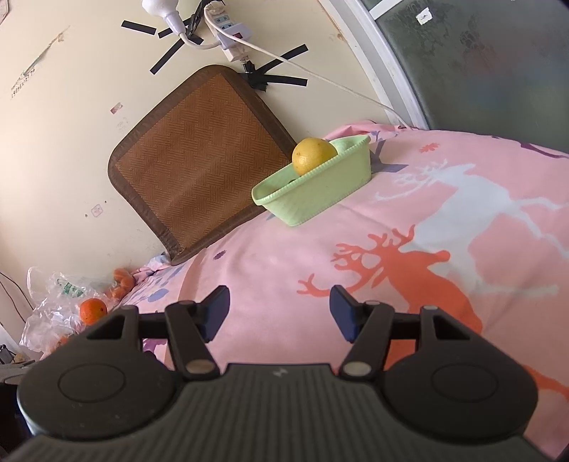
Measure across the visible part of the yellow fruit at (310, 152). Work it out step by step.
Real size ~ 5.7 cm
Endpoints: (292, 163), (328, 142)
Size in the image = sqrt((328 - 292)**2 + (163 - 142)**2) = 42 px
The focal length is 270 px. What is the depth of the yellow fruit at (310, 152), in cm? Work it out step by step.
Distance = focal length * real size / size in the image = 270 * 5.7 / 42 = 36.6 cm
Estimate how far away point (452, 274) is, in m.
0.139
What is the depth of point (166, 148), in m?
0.531
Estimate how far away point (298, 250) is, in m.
0.275
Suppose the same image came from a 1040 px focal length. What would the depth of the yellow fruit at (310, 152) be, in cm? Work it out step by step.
Distance = focal length * real size / size in the image = 1040 * 5.7 / 42 = 141.1 cm
